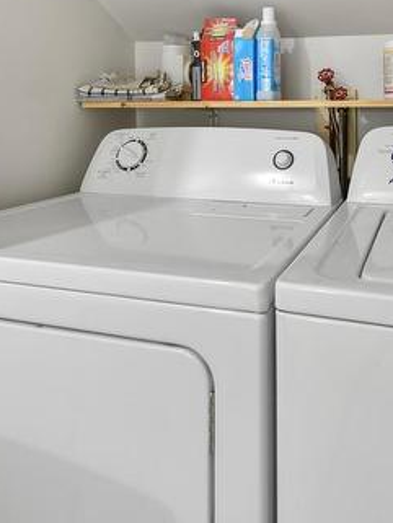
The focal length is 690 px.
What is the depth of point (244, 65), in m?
2.19
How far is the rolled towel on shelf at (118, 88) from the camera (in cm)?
225.8
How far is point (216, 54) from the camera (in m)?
2.26
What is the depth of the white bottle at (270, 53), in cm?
218.0
